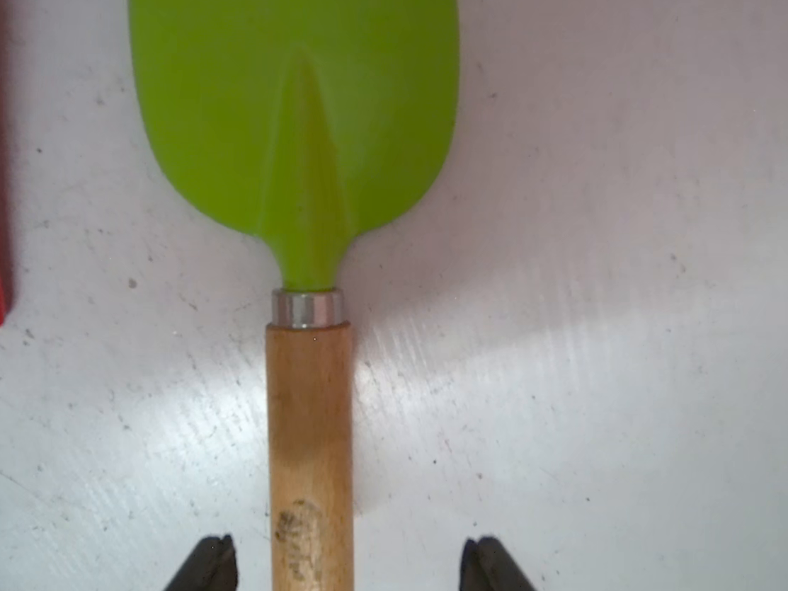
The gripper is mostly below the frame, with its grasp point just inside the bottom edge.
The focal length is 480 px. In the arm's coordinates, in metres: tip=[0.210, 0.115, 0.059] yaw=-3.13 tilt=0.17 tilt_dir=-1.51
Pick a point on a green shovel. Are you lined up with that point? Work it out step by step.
Green shovel: pixel (294, 56)
Spot straight below the gripper: (364, 428)
Error right in the picture: about -0.016 m
Error up in the picture: about 0.092 m
Picture right, in the arm's axes = (cos(yaw), sin(yaw)) = (cos(-3.13), sin(-3.13)) = (-1.000, -0.012)
Picture up, in the arm's axes = (-sin(yaw), cos(yaw)) = (0.012, -1.000)
Move = error right * picture right + error up * picture up = -0.016 * (-1.000, -0.012) + 0.092 * (0.012, -1.000) = (0.017, -0.092) m
New position = tip + move = (0.210, 0.115) + (0.017, -0.092) = (0.227, 0.023) m
Length of the move = sqrt(0.017^2 + (-0.092)^2) = 0.094 m
Lined up (within 0.02 m)? 0.094 >= 0.02, so no
